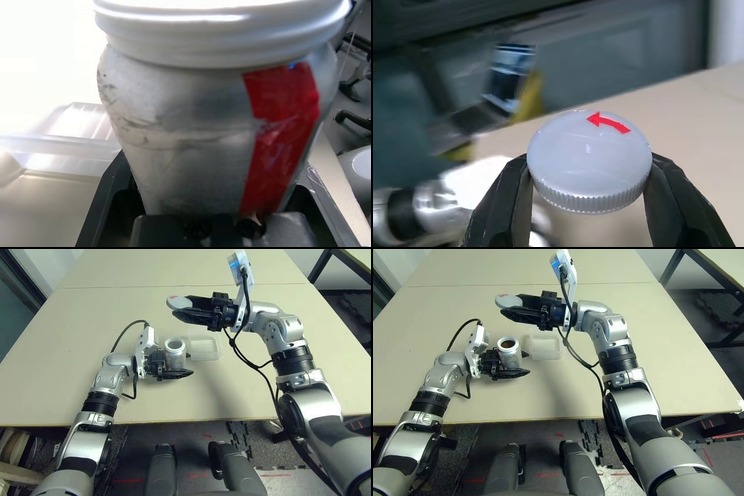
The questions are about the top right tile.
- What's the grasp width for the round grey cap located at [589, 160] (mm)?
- 51 millimeters
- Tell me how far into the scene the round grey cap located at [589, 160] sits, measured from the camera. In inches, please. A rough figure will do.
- 4 inches
